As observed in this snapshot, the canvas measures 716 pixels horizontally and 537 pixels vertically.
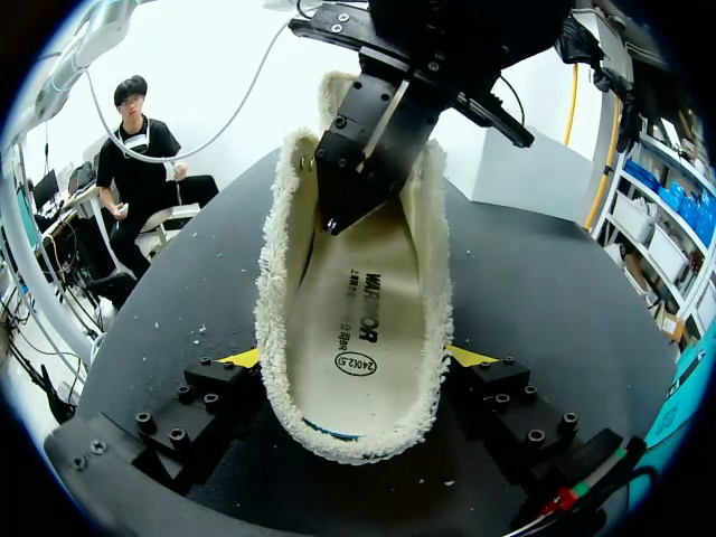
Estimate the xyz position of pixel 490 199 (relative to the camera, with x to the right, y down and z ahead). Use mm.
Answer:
(205, -104, 320)

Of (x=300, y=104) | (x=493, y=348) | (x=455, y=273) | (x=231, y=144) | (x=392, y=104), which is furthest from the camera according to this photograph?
(x=231, y=144)

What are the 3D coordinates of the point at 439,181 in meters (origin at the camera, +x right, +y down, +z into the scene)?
(0.036, -0.038, 0.098)

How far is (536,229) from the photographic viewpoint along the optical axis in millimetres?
274

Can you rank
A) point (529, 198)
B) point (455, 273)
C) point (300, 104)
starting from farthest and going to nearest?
point (300, 104)
point (529, 198)
point (455, 273)

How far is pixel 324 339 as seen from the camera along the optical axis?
9.9 cm

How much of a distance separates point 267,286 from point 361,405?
0.187ft

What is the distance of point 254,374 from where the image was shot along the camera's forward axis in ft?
0.25

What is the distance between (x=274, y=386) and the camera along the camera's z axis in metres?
0.07

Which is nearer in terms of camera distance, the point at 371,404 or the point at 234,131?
the point at 371,404

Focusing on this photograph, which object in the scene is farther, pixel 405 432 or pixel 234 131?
pixel 234 131

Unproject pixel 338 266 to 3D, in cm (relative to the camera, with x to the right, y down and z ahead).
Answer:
(-1.2, 0.0, 12.8)

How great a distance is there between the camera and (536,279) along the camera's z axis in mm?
186

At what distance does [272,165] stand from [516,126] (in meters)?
0.44

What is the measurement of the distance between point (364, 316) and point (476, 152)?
0.31 m

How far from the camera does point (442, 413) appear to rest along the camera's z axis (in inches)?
3.88

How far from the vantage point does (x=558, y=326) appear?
14.0 centimetres

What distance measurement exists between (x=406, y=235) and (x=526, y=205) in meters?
0.33

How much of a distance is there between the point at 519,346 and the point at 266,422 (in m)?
0.16

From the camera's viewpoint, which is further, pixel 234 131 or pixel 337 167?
pixel 234 131

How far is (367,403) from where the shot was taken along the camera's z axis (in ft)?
0.26

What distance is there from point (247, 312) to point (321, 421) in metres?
0.10

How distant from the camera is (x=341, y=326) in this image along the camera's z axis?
0.347 ft
